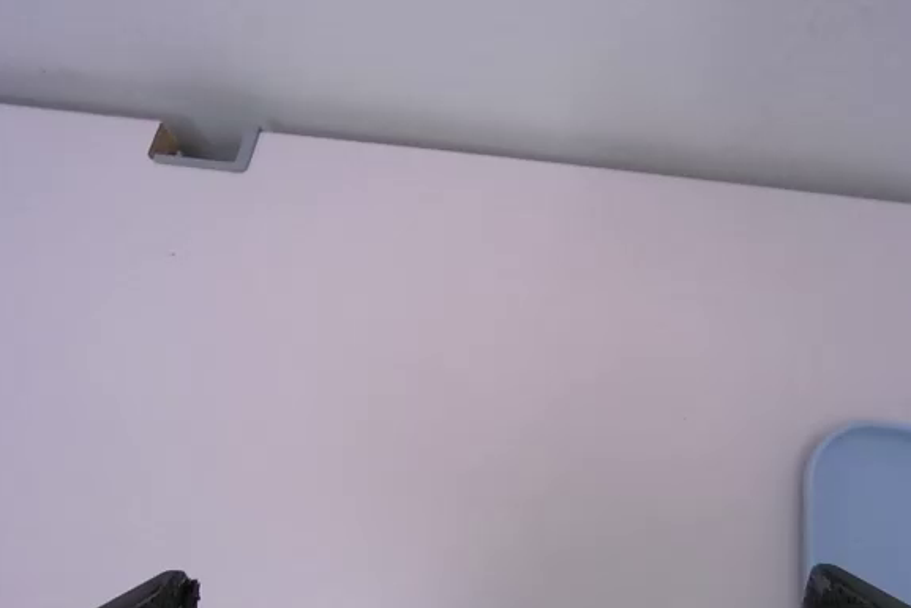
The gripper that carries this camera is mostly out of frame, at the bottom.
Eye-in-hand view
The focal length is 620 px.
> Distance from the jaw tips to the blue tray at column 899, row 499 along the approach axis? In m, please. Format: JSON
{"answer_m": 0.170}
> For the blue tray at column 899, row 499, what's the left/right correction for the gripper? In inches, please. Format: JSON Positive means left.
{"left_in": -7.6}
